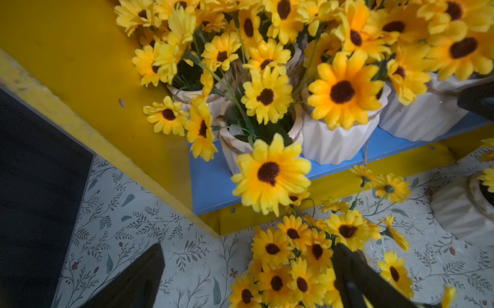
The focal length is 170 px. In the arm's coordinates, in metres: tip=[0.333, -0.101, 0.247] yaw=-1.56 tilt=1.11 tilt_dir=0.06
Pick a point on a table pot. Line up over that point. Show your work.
Table pot: at (293, 256)
Spot straight below the gripper: (257, 269)
Error right in the picture ≈ 0.033 m
Error up in the picture ≈ 0.006 m
Picture right, in the arm's axes = (cos(yaw), sin(yaw)) = (cos(-1.56), sin(-1.56)) = (0.011, -1.000)
Picture up, in the arm's axes = (-sin(yaw), cos(yaw)) = (1.000, 0.011)
Move = error right × picture right + error up × picture up = 0.033 × (0.011, -1.000) + 0.006 × (1.000, 0.011) = (0.006, -0.033) m
Target = tip + move = (0.333, -0.101) + (0.006, -0.033) = (0.339, -0.134) m
Distance to move = √(0.006² + (-0.033)²) = 0.034 m
Already lined up (within 0.02 m)? 0.034 ≥ 0.02, so no
